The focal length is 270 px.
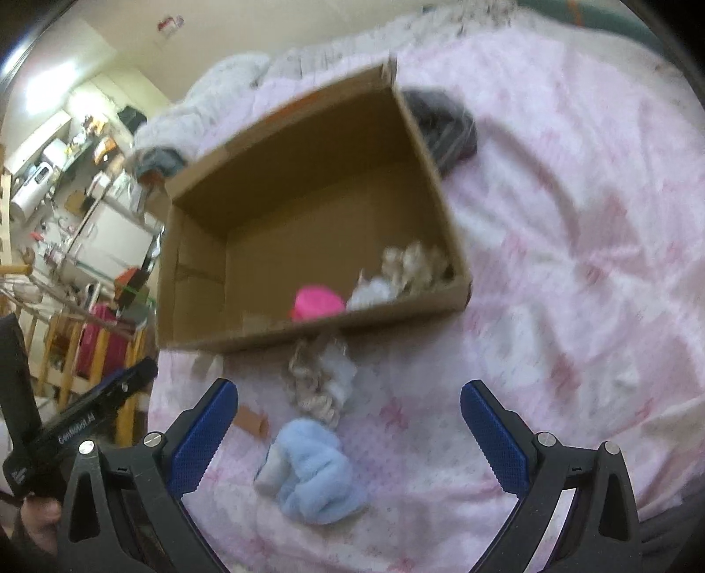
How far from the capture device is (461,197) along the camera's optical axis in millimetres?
254

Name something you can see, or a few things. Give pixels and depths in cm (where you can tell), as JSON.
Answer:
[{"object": "open cardboard box", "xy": [193, 334]}, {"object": "light blue plush", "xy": [313, 474], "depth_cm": 14.4}, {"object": "beige fluffy toy", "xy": [315, 383], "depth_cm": 19.9}, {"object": "pink plush toy", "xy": [317, 302], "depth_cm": 23.8}]

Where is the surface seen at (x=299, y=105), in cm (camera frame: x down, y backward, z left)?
(-30.6, -32.6, 7.8)

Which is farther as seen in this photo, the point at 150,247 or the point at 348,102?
the point at 150,247

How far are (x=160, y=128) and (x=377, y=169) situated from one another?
70.3 centimetres

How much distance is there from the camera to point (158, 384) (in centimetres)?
35.8

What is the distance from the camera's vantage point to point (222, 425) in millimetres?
90

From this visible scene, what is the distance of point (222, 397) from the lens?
94mm

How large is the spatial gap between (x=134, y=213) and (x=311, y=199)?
88.9 cm

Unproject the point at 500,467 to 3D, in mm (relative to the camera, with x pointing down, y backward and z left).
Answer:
(52, -66, -48)

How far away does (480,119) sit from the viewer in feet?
0.888

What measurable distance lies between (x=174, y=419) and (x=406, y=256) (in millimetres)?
354

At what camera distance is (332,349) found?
0.629ft

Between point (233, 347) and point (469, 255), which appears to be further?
point (233, 347)

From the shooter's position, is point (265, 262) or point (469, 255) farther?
point (265, 262)

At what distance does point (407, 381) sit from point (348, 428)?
64 millimetres

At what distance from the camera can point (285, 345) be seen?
0.261m

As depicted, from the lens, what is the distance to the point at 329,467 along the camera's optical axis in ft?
0.472
